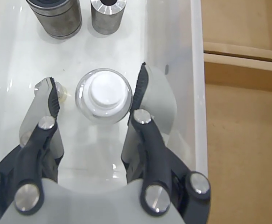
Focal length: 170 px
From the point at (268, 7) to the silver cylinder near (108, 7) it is 9.6 inches.
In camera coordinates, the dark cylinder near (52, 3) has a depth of 5.1 inches.
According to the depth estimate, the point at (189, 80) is 5.2 inches from the camera.
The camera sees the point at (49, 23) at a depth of 6.1 inches.
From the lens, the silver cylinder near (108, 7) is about 6.3 inches away.
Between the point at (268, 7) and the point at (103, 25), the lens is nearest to the point at (103, 25).
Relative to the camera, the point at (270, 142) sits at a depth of 10.0 inches.
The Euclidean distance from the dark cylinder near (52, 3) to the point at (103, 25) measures 2.6 inches.
